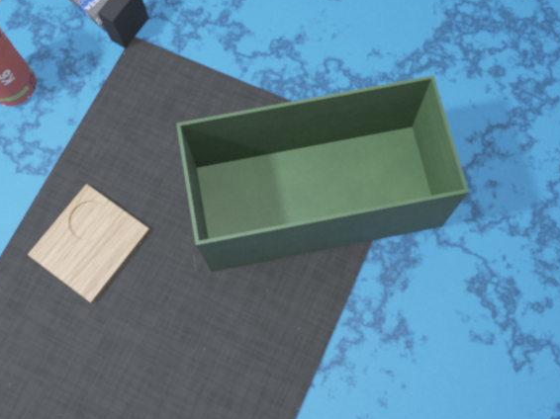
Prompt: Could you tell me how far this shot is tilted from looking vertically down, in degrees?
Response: 16°

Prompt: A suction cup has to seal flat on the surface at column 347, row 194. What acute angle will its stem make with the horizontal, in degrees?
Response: 90°

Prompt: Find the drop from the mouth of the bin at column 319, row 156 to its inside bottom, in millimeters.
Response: 114 millimetres

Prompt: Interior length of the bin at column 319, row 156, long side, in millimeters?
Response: 233 millimetres

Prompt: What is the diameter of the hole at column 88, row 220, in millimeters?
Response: 42 millimetres

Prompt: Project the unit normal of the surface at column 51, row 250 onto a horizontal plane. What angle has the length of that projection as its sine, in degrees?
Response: 0°

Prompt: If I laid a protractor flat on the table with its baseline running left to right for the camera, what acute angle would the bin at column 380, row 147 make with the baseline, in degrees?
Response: 11°

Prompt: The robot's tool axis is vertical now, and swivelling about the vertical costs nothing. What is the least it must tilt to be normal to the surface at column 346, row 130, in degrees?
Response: 90°

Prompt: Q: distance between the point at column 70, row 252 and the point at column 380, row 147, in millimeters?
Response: 336 millimetres

